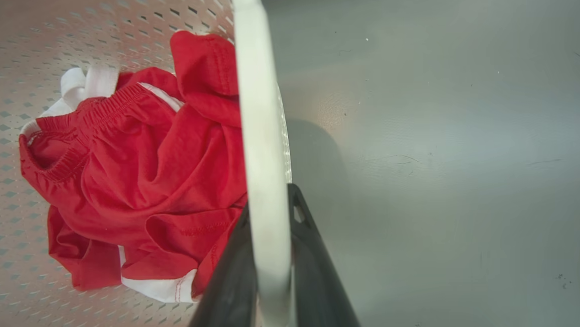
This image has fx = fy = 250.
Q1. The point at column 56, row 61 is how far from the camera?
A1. 201mm

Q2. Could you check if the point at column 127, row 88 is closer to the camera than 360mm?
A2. Yes

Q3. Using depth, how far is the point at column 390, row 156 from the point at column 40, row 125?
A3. 313mm

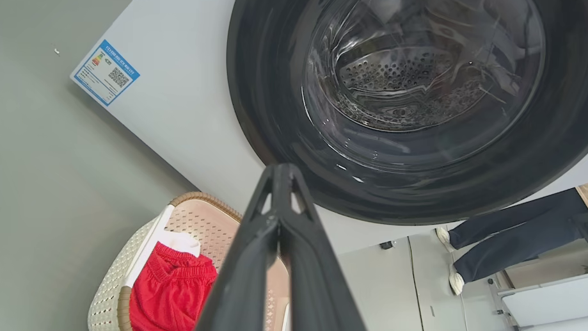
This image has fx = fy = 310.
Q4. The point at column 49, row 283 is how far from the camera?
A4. 383mm

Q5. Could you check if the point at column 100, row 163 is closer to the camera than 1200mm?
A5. Yes

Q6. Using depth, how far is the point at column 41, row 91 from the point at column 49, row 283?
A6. 298mm

